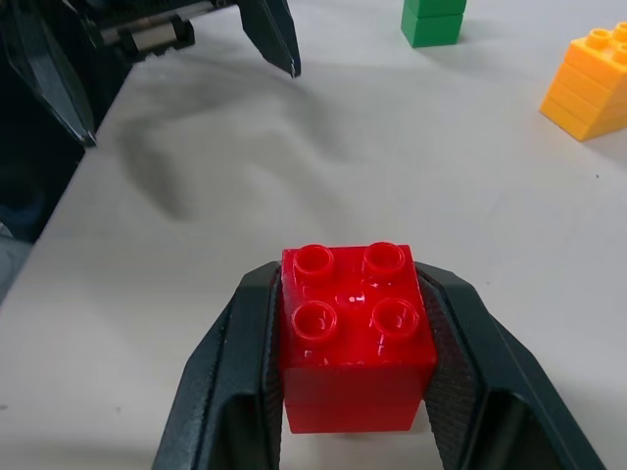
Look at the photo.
depth to pixel 184,177 = 18.3 cm
farthest of the red cube @ 359,333 and pixel 333,183 = pixel 333,183
pixel 333,183 / the red cube @ 359,333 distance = 11.0 cm
